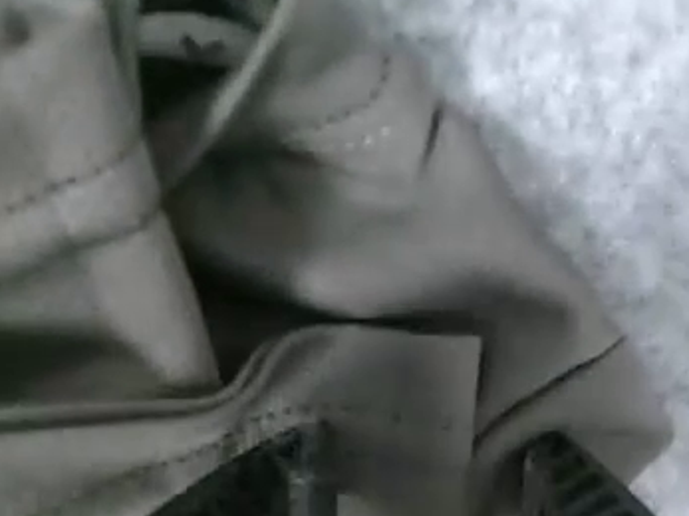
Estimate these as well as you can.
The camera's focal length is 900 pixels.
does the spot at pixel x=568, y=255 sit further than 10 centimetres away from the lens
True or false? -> True
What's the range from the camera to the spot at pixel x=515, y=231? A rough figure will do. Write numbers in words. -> Twelve centimetres
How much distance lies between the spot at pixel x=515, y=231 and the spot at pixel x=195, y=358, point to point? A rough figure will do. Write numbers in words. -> Five centimetres
